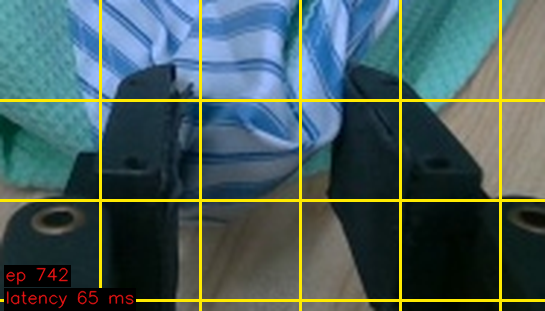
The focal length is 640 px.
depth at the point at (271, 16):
10 cm.
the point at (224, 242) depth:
14 cm.
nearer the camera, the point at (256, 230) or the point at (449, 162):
The point at (449, 162).
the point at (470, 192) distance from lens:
8 cm.
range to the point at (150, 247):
8 cm.
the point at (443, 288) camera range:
8 cm.
